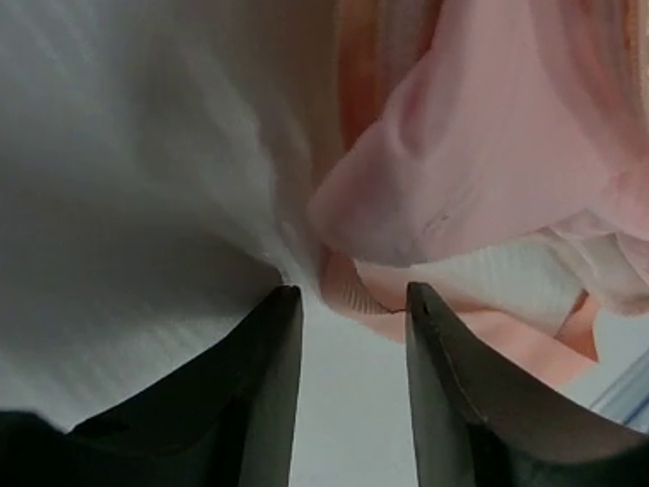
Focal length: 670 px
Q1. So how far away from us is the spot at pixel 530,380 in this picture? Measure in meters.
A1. About 0.092 metres.

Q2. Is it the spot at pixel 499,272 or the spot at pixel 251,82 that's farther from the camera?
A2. The spot at pixel 499,272.

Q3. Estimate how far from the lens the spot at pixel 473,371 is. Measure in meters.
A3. About 0.093 metres.

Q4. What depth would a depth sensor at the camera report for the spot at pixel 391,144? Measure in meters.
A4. About 0.094 metres.

